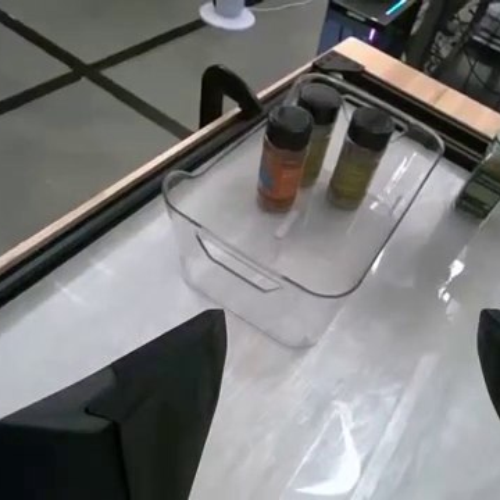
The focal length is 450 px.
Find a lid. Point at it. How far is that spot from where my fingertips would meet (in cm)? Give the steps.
Where the fingertips would meet: pixel (357, 332), depth ≈ 11.0 cm
Lid: pixel (372, 125), depth ≈ 44.0 cm
Forward = object depth - fingertip depth = 44.0 - 11.0 = 33.0 cm
Right of the fingertips ≈ 4.6 cm
Down from the fingertips ≈ -14.5 cm
Straight-line distance = √(forward² + right² + down²) = √(33.0² + 4.6² + (-14.5)²) = 36.3 cm
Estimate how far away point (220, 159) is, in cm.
52.0
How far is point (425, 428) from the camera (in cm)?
37.8
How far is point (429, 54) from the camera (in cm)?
174.0
